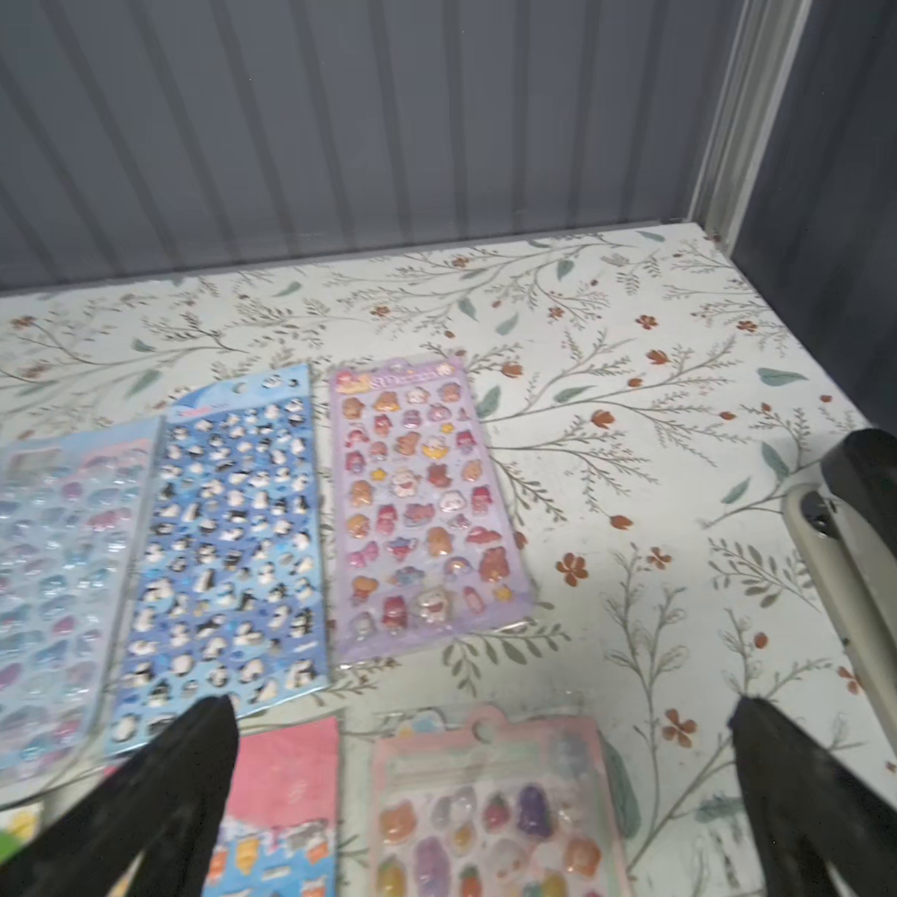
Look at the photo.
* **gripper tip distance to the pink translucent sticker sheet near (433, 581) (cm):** 16.7
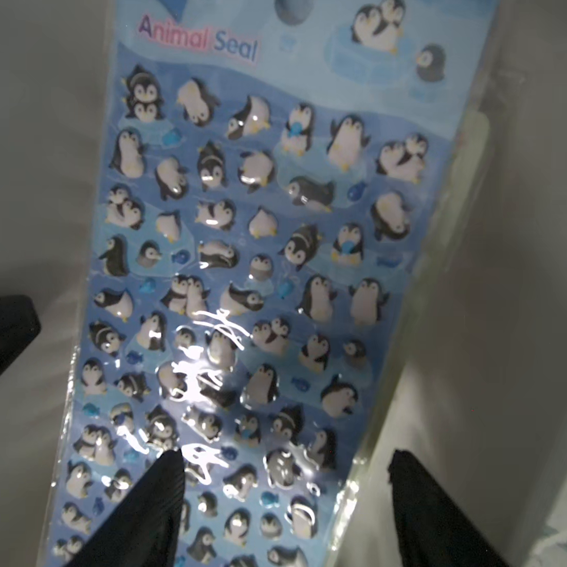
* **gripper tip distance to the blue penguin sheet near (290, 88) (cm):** 9.6
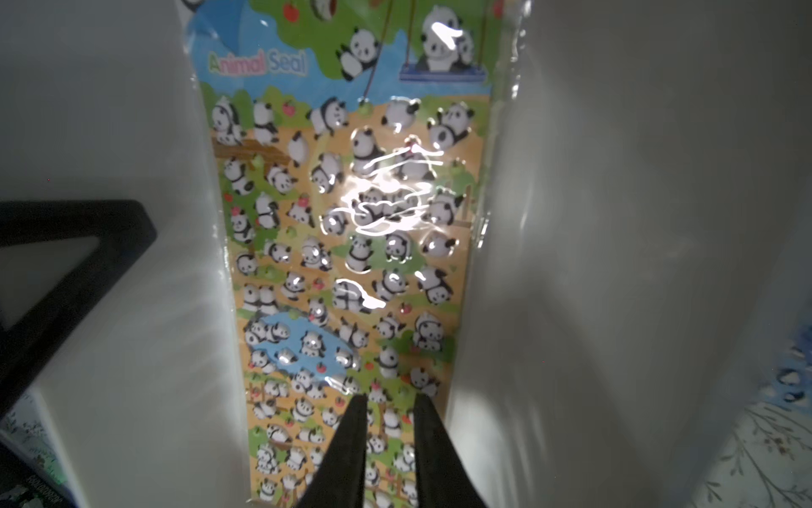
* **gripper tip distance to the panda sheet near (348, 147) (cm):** 8.0
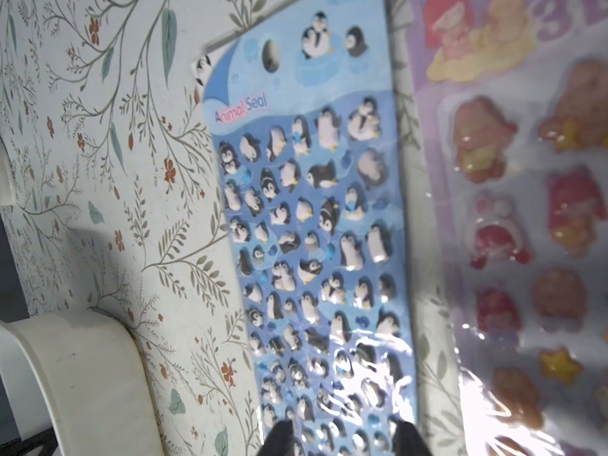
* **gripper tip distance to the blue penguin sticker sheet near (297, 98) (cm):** 10.6
